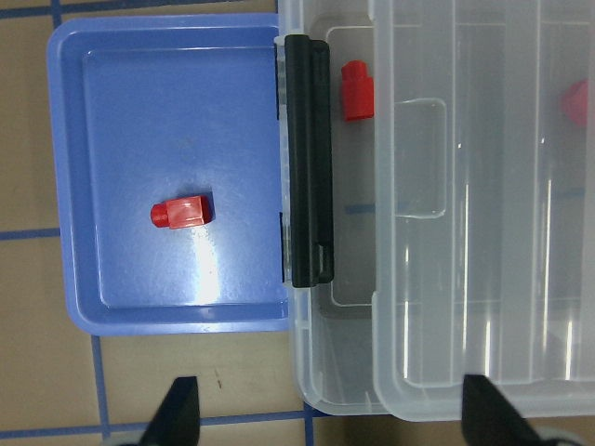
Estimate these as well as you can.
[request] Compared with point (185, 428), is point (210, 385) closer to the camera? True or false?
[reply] false
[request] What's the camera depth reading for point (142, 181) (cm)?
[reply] The estimated depth of point (142, 181) from the camera is 47.4 centimeters.
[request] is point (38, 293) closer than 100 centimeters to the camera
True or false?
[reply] true
